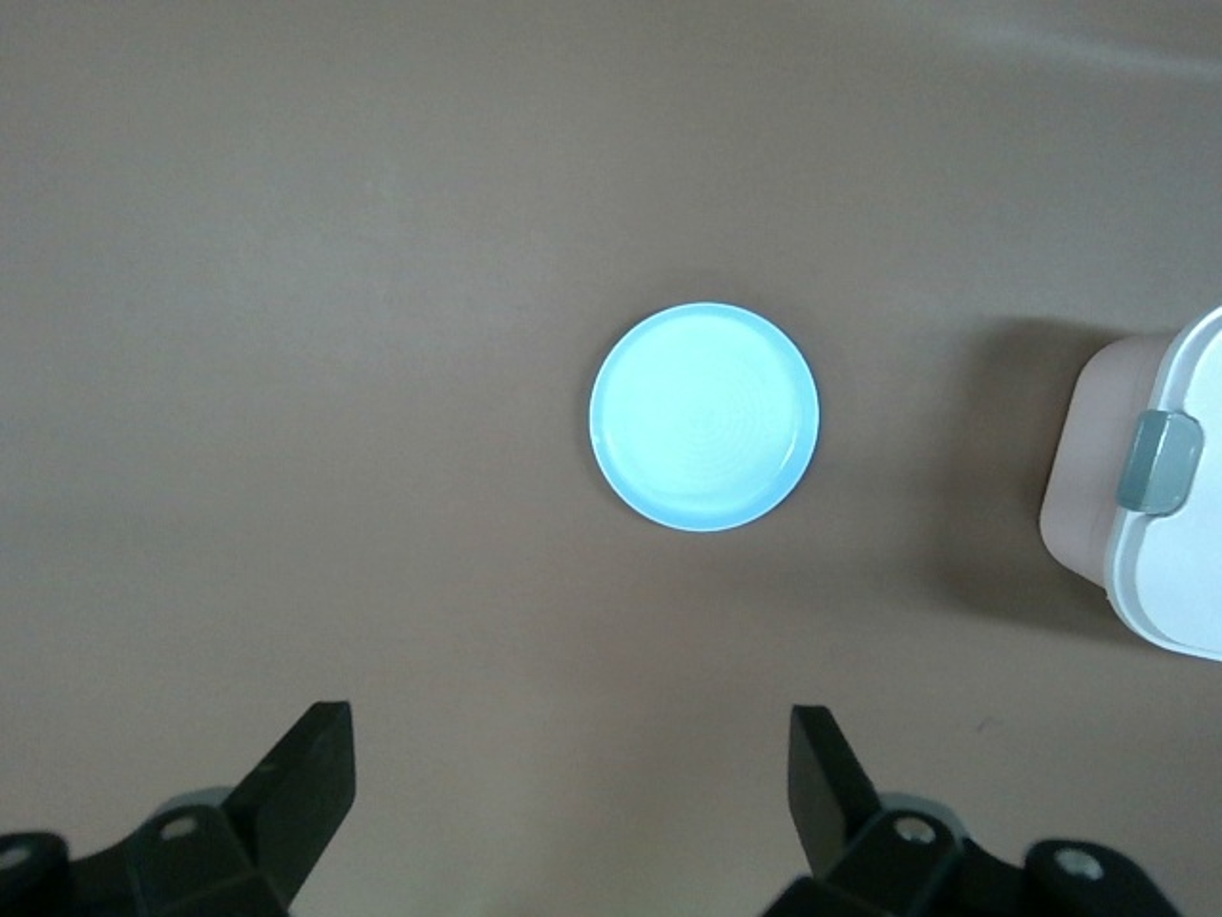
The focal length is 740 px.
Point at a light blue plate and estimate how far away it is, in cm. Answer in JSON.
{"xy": [707, 396], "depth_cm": 61.1}
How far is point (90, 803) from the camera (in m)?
0.672
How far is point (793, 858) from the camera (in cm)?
67.3
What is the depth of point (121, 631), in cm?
65.0
